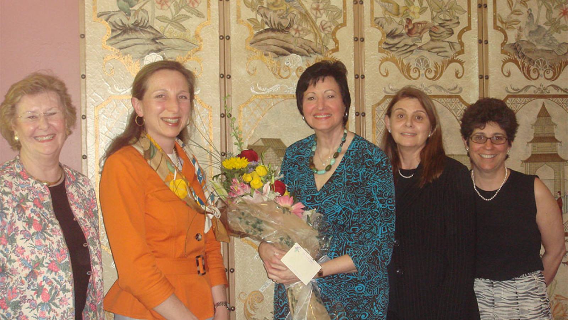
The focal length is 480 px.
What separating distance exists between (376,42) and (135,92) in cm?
161

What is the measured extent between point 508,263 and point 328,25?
1.69 metres

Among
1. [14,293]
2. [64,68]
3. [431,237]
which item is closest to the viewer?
[14,293]

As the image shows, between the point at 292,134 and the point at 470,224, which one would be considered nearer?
the point at 470,224

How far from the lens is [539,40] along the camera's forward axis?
3.13 m

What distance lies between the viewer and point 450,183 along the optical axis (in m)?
2.15

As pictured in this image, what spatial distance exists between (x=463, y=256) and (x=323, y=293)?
2.10 ft

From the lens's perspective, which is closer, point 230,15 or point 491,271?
point 491,271

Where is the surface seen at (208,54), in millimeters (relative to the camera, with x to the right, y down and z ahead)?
(-453, -631, 2871)

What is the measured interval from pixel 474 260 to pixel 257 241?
1276 mm

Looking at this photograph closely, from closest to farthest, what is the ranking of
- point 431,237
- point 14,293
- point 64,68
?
1. point 14,293
2. point 431,237
3. point 64,68

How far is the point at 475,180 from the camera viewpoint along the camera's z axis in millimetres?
2428

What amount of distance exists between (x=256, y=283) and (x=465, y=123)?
4.98ft

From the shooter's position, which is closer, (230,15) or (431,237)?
(431,237)

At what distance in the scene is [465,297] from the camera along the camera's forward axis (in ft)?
6.89

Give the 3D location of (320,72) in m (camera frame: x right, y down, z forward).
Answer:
(0.17, -0.40, 2.19)

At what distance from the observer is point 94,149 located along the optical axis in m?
2.80

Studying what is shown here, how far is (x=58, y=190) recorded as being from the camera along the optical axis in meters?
2.03

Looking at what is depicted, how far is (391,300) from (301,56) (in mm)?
1523

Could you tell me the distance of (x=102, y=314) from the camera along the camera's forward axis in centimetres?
210

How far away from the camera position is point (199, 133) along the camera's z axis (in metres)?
2.86

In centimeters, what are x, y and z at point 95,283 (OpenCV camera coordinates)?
(-80, 52, 202)

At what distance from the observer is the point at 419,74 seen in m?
3.05
